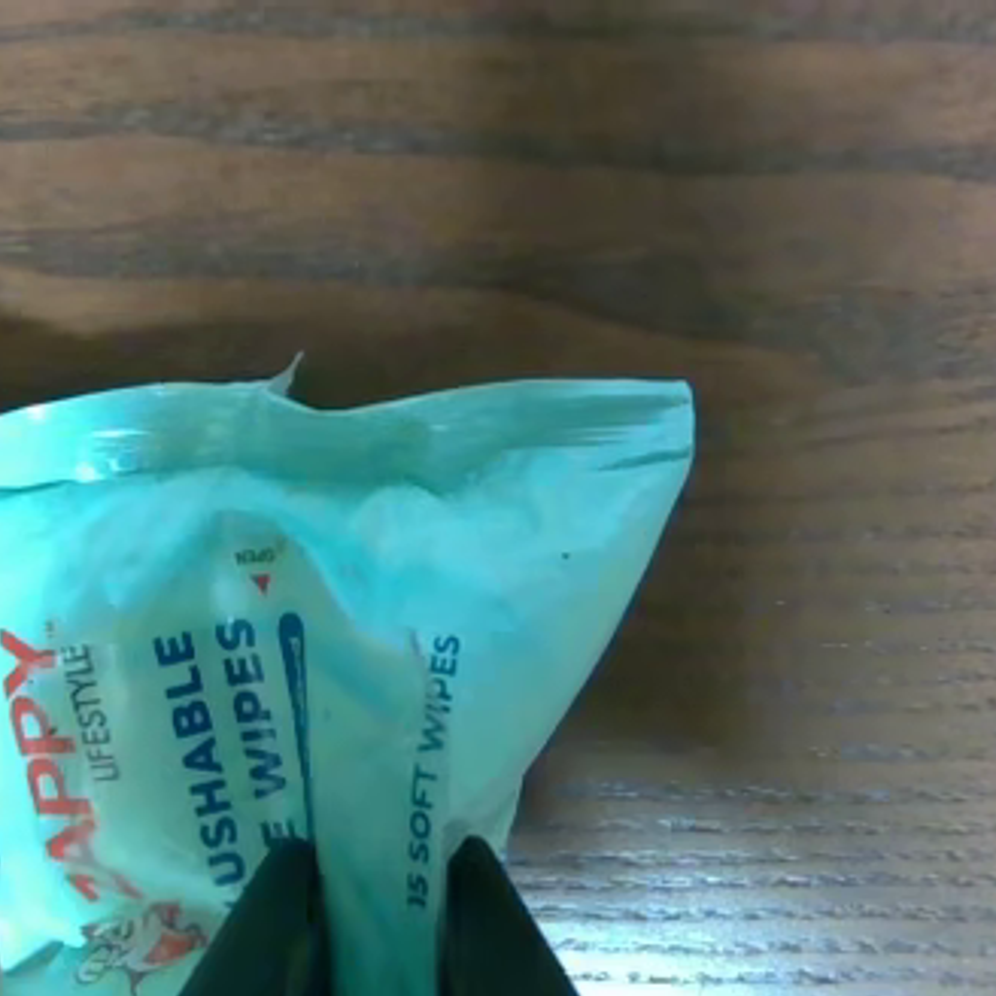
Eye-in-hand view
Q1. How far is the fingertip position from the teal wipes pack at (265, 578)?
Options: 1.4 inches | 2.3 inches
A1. 1.4 inches

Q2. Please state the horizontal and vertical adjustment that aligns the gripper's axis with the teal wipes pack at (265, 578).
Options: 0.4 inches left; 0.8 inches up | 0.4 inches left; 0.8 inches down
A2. 0.4 inches left; 0.8 inches up

